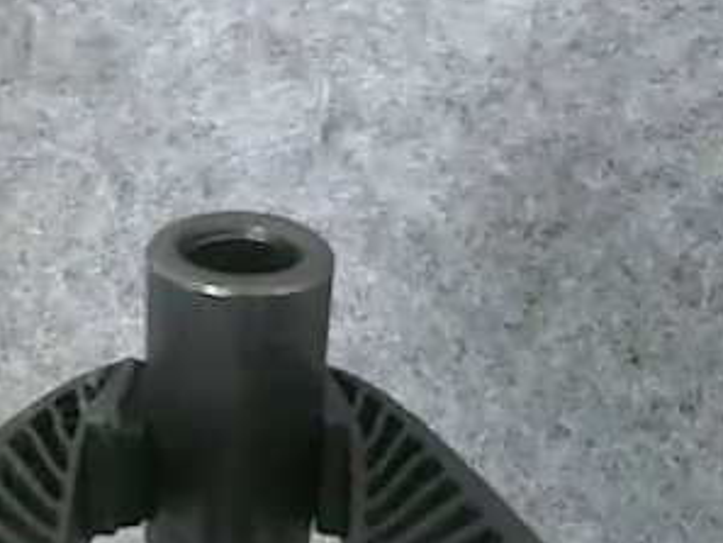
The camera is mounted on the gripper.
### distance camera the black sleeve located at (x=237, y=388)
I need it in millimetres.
118

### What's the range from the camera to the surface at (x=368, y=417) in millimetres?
126

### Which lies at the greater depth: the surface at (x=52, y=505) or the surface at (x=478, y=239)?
surface at (x=478, y=239)

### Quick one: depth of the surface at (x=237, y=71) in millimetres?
260

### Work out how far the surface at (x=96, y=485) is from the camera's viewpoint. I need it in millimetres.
117

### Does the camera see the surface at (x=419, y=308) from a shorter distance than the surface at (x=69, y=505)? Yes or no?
no

